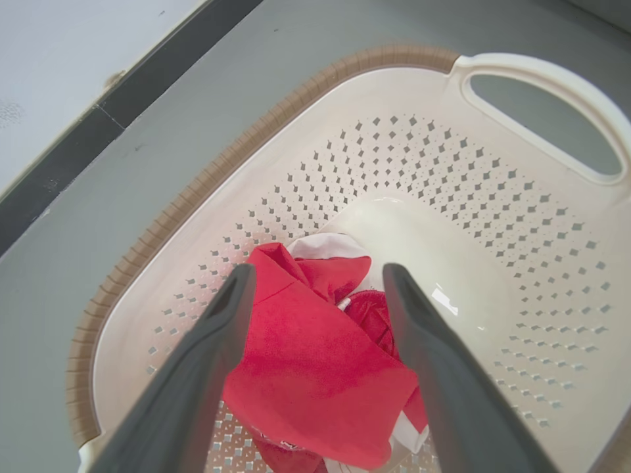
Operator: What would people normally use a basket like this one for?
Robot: It is normally used for holding or carrying laundry.
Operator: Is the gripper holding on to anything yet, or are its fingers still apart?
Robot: Nothing held; fingers still apart
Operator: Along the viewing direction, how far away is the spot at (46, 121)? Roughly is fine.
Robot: 326 mm
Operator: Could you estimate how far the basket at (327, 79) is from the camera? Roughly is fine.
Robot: 174 mm
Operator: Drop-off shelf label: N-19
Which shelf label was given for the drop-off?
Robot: N-19
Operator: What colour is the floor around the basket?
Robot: The floor is grey.
